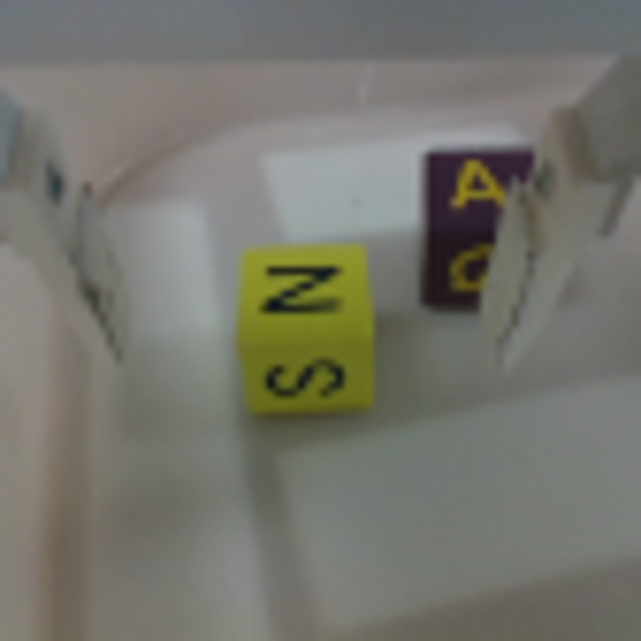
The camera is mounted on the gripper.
1. What is the depth value of the purple cube near (x=461, y=232)? Tell me briefly.
The purple cube near (x=461, y=232) sits 21.1 centimetres from the camera.
2. I need the actual distance from the purple cube near (x=461, y=232) to the white bin near (x=156, y=515), not the on-screen one. Answer in a sentence.
The Euclidean distance from the purple cube near (x=461, y=232) to the white bin near (x=156, y=515) measures 10.5 centimetres.
3. Between the point at (x=301, y=209) and the point at (x=400, y=522), which is nearer the lens? Answer in a sentence.
Of the point at (x=301, y=209) and the point at (x=400, y=522), the one nearer the lens is the point at (x=400, y=522).
4. Based on this photo, what's the distance between the point at (x=331, y=331) and the point at (x=263, y=118)? Answer in a sentence.
The distance of the point at (x=331, y=331) from the point at (x=263, y=118) is about 12.4 centimetres.
5. farther from camera: the point at (x=331, y=331) or the point at (x=263, y=118)? Answer in a sentence.
In terms of distance to the camera, between the point at (x=331, y=331) and the point at (x=263, y=118) the larger belongs to the point at (x=263, y=118).
6. Tell me how far into the scene the white bin near (x=156, y=515) sits, measured from the camera. Answer in a sentence.
The white bin near (x=156, y=515) has a depth from the camera of 19.3 centimetres.
